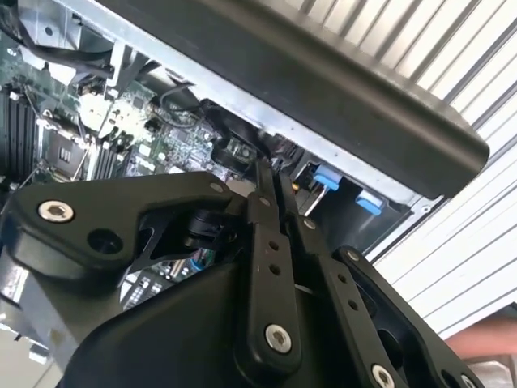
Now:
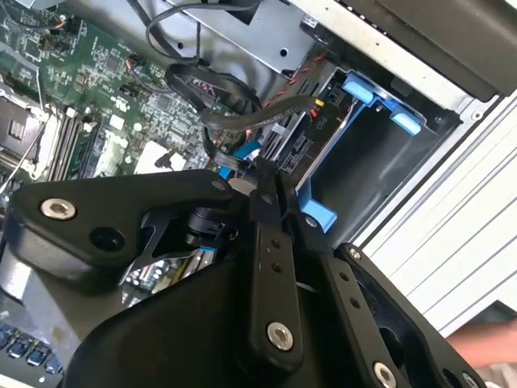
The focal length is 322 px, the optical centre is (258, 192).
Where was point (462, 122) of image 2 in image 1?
[413, 213]
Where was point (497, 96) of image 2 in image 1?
[442, 196]
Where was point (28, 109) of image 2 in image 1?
[73, 140]
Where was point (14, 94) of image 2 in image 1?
[62, 128]
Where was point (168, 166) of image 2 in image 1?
hidden
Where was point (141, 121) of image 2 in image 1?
[165, 150]
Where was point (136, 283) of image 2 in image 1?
[168, 278]
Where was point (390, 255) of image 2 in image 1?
[393, 265]
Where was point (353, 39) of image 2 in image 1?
[315, 150]
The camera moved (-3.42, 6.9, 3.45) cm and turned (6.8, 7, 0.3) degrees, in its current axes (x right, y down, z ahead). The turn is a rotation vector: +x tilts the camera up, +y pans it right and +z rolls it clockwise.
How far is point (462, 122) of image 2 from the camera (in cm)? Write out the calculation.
In image 1: (413, 213)
Lens distortion: small
Corrected for the turn = (413, 213) rotated by (-6.8, -7, -0.3) degrees = (369, 249)
Shift in y = 249 - 122 = 127 px
Pixels from centre = 249 - 192 = 57 px
Depth = (focal length * move down - pixels from centre * move ahead) / shift = (322 * 6.9 - 57 * 3.45) / 127 = (2221.8 - 196.65) / 127 = 2025.15 / 127 = 15.9 cm
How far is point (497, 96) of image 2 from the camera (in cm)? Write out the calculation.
In image 1: (442, 196)
Lens distortion: small
Corrected for the turn = (442, 196) rotated by (-6.8, -7, -0.3) degrees = (394, 232)
Shift in y = 232 - 96 = 136 px
Pixels from centre = 232 - 192 = 40 px
Depth = (focal length * move down - pixels from centre * move ahead) / shift = (322 * 6.9 - 40 * 3.45) / 136 = (2221.8 - 138) / 136 = 2083.8 / 136 = 15.3 cm
